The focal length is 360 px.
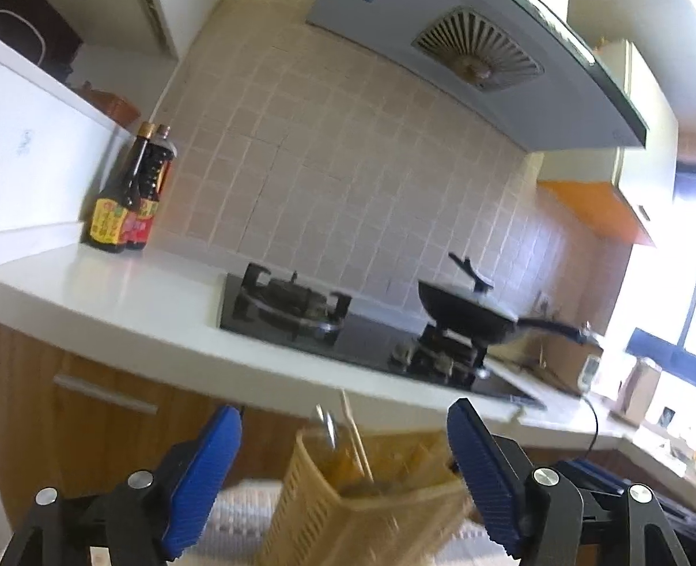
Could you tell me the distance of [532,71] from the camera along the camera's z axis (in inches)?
28.18

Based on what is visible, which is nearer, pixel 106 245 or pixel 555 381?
pixel 106 245

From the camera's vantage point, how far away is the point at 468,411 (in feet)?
0.34

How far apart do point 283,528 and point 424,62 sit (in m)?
1.14

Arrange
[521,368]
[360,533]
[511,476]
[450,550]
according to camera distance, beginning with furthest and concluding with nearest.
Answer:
[521,368] > [450,550] > [360,533] > [511,476]

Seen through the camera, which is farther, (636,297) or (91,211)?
(636,297)

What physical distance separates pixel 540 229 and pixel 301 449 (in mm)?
1319

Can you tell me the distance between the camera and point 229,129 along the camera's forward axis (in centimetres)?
84.6

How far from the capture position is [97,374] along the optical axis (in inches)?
12.76

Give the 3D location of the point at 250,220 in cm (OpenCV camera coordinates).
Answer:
(-25.8, -17.0, 91.2)

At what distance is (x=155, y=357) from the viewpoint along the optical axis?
339 millimetres

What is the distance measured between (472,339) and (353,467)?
24.67 inches

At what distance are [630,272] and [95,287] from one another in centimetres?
177.7

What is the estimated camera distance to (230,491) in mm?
300

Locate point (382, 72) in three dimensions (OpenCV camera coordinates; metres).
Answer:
(0.103, -0.638, 0.931)

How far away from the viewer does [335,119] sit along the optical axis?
3.033 feet

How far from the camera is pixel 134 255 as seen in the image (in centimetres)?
65.0

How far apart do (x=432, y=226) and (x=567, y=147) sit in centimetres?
55.8

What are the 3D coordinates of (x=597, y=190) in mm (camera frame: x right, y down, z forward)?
(842, -337, 954)

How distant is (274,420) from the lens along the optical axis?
410 mm

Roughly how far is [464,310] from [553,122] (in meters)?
0.69

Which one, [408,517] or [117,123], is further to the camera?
[117,123]

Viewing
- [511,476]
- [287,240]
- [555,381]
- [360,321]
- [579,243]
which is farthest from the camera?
[579,243]
